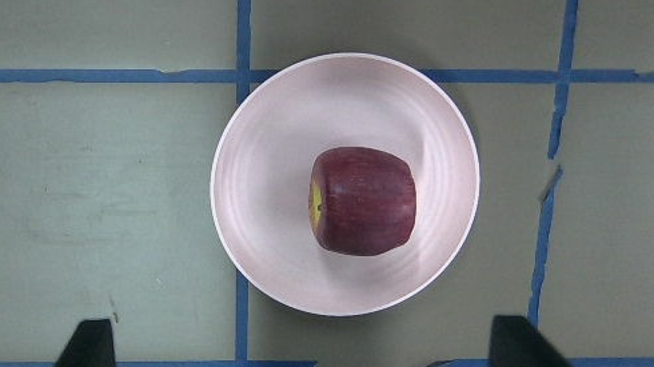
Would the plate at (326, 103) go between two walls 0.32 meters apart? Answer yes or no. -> yes
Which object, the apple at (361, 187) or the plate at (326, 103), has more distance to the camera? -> plate
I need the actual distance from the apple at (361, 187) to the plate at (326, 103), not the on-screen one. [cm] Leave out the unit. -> 8.8
